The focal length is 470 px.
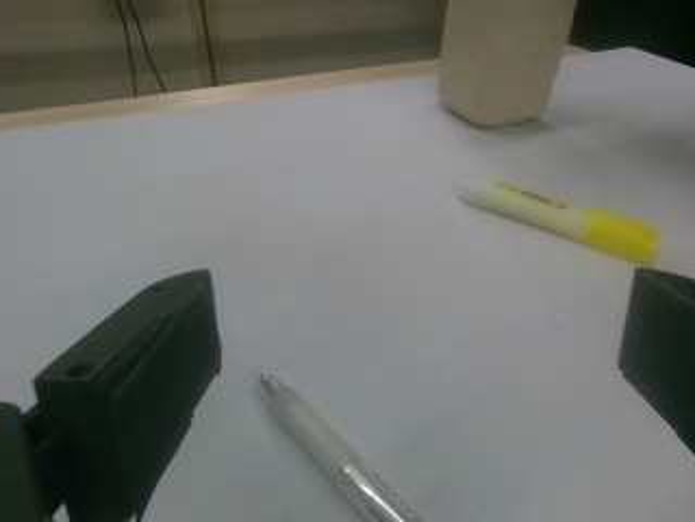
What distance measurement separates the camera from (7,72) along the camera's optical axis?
1216mm

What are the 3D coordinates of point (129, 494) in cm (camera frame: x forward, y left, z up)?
(6.5, 2.9, -3.1)

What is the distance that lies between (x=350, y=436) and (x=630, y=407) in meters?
0.118

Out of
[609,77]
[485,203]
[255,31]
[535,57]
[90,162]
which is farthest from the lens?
[255,31]

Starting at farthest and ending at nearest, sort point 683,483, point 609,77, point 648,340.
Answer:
point 609,77 > point 683,483 > point 648,340

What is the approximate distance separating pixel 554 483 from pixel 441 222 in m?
0.162

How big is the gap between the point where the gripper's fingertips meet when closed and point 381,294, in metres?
0.126

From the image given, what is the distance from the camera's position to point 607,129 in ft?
1.329

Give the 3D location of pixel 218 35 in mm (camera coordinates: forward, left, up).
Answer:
(1404, 379, 662)

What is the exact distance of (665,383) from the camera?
77mm

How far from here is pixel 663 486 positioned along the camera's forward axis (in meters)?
0.165

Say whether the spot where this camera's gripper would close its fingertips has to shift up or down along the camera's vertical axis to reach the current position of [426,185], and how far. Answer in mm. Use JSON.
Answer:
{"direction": "up", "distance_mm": 59}

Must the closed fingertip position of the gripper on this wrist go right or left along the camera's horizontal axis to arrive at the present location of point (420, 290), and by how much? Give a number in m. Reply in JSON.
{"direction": "right", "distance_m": 0.022}

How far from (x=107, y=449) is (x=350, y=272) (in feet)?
0.632

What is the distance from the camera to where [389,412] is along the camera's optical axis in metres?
0.188

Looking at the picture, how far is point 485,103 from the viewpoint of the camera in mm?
381

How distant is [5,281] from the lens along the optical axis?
0.242 metres

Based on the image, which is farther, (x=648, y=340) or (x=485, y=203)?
(x=485, y=203)

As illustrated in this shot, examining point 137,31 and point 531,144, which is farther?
point 137,31

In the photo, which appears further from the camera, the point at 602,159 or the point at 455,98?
the point at 455,98

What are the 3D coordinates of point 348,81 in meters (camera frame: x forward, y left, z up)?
(0.535, -0.002, 0.204)

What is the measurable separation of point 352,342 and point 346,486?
0.066 meters

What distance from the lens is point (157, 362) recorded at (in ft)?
0.236

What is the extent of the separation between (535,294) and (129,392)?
0.711ft

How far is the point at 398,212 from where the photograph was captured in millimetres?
296

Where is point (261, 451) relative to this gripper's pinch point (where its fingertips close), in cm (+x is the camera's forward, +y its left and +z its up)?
(6.2, 4.7, -6.2)

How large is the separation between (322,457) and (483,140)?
294mm
